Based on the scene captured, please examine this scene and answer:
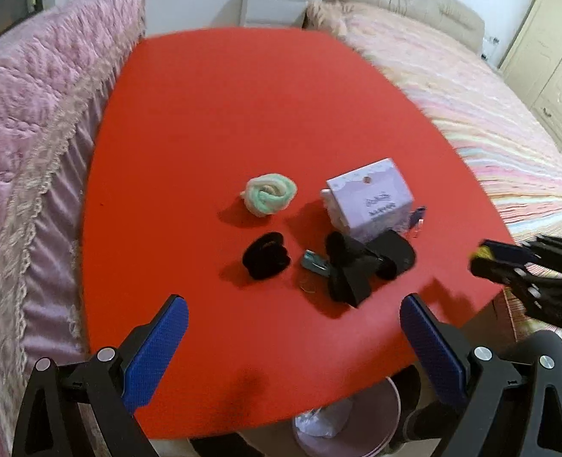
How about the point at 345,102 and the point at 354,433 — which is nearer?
the point at 345,102

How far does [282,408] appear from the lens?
15.5cm

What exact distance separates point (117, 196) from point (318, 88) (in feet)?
1.099

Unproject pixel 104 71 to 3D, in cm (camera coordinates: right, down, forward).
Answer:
(-27.9, -24.1, 28.4)

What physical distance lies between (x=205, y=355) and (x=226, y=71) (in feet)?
1.343

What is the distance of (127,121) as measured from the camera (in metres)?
0.282

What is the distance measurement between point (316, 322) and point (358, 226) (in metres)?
0.082

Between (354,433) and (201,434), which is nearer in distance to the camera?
(201,434)

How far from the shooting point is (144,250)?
0.202 meters

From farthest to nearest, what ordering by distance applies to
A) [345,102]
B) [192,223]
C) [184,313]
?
[345,102] > [192,223] > [184,313]

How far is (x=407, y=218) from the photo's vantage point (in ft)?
0.721

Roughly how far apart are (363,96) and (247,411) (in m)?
0.461

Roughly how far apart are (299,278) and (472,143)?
61.0cm

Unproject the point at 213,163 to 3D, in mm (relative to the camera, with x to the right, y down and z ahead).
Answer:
(-71, -67, 262)

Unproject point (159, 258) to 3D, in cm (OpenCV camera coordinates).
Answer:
(-10.1, 2.5, 20.1)

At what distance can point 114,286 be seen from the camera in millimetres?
181

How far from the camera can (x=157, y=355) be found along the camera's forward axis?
8.2 cm

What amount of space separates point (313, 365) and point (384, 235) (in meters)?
0.122

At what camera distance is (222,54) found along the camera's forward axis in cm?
41.4

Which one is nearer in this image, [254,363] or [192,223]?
[254,363]

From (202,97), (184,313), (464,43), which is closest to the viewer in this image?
(184,313)

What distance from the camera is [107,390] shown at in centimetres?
5.2

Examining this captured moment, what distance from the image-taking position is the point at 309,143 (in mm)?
301
